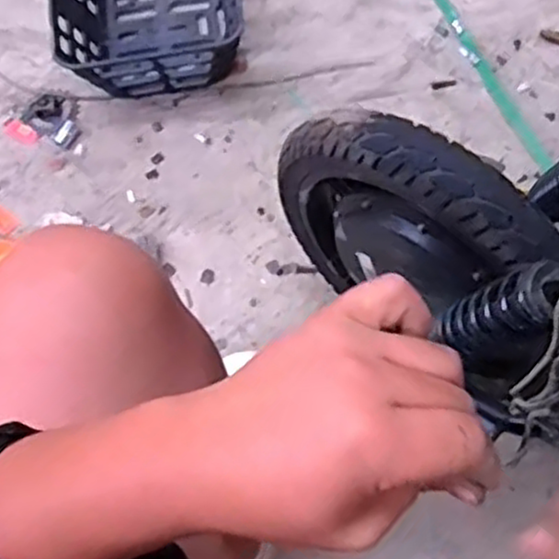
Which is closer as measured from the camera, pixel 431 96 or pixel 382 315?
pixel 382 315

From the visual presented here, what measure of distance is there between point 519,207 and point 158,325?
0.313 metres

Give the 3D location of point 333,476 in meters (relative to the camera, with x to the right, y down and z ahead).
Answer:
(0.019, 0.069, 0.252)

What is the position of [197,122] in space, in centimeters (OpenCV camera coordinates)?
(-12.4, -24.6, 119.5)

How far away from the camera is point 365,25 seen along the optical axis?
1.264 metres

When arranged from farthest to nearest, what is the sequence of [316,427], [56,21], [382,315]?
[56,21] → [382,315] → [316,427]

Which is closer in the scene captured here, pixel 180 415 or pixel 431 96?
pixel 180 415

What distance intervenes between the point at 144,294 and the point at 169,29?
0.949 m

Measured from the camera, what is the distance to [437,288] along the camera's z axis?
72.4 cm

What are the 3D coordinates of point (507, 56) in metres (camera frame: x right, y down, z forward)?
(0.381, -0.371, 1.197)

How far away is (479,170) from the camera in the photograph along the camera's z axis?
604mm

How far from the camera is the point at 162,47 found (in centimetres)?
126.7

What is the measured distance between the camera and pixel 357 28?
1.268m

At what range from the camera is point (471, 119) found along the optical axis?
3.735 ft

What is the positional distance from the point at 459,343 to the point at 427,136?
188 mm

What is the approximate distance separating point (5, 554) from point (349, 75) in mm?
1039

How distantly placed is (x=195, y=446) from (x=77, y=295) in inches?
6.54

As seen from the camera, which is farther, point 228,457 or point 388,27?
point 388,27

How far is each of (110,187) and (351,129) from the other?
596 mm

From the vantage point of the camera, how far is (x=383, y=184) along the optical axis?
2.093 ft

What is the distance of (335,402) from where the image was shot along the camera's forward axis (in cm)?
25.8

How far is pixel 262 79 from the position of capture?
123.1 centimetres

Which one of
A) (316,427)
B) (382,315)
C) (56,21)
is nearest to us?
(316,427)
